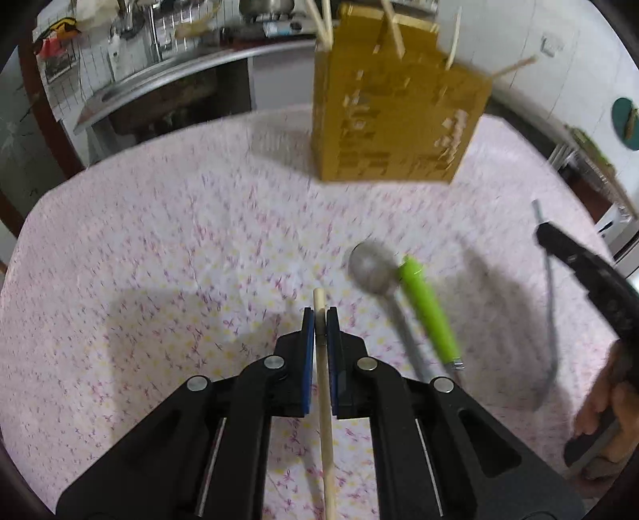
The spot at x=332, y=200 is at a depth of 8.6 in.
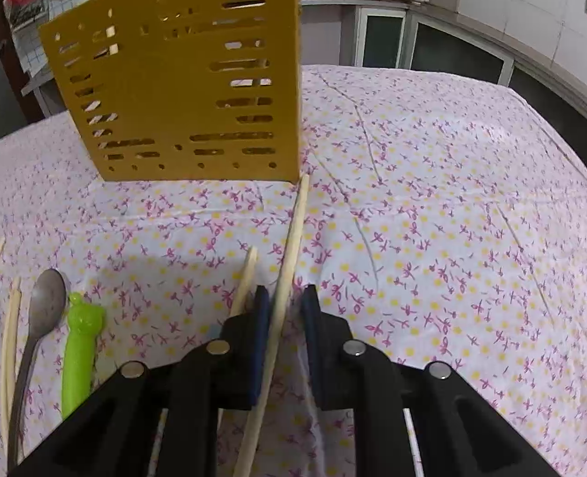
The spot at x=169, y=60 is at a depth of 4.3 in.
